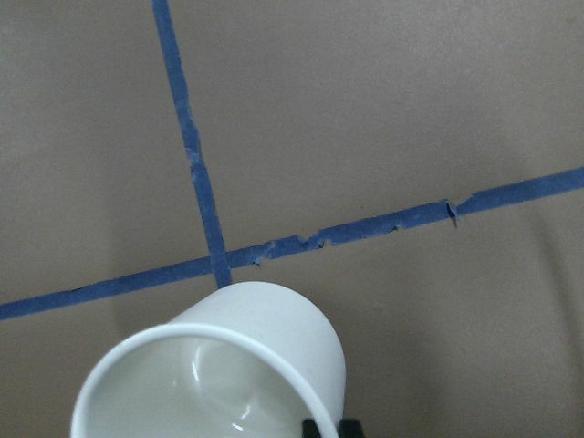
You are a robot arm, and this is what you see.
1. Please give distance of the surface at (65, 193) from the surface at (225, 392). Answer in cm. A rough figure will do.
Somewhere around 15 cm.
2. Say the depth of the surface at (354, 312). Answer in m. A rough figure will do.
Looks like 0.22 m.
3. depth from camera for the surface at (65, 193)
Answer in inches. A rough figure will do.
Approximately 10 in.
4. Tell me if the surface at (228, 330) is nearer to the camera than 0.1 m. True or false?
false
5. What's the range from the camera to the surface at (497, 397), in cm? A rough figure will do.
Its depth is about 21 cm.
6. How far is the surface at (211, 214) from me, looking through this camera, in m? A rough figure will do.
0.24 m or so.
